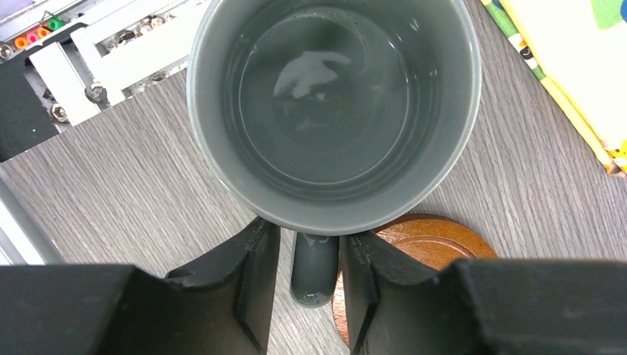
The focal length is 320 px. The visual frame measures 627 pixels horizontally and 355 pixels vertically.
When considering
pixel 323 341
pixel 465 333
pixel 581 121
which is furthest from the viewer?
pixel 323 341

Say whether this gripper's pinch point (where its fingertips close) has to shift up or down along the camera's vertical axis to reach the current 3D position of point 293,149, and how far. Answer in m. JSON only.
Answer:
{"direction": "up", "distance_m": 0.030}

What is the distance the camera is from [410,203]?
104mm

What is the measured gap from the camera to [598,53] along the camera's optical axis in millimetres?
169

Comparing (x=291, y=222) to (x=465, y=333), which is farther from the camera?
(x=291, y=222)

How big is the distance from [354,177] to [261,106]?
0.048 m

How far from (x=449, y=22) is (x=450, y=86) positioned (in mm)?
20

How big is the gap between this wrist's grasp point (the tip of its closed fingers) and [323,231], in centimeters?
4.6

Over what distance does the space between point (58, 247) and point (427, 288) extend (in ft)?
0.777

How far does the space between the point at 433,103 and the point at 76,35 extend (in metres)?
0.209

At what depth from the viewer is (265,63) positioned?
0.414 feet

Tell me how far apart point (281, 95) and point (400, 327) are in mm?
101

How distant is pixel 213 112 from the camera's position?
104mm

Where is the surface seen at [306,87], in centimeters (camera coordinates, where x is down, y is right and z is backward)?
(-3.8, -0.3, -13.2)

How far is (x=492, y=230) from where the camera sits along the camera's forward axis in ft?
0.653

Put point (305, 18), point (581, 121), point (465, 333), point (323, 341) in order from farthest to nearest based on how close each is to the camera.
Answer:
point (323, 341) > point (581, 121) > point (305, 18) > point (465, 333)

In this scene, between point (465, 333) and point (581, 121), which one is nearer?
point (465, 333)

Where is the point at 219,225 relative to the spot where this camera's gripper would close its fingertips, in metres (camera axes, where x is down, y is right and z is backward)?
(0.010, -0.055, -0.048)

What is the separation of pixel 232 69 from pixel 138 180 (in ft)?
0.375

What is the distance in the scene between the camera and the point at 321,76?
13.2 cm

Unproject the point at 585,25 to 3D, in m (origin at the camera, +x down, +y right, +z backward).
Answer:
(-0.081, 0.143, -0.166)

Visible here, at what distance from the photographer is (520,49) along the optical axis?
173 mm

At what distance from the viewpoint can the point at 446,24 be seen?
0.099 metres

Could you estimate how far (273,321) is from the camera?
0.211 meters

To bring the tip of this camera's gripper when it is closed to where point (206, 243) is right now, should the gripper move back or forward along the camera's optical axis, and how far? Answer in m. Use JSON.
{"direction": "forward", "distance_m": 0.050}

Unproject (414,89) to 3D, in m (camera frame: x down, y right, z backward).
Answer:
(-0.035, 0.039, -0.124)

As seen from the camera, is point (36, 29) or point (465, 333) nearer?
point (465, 333)
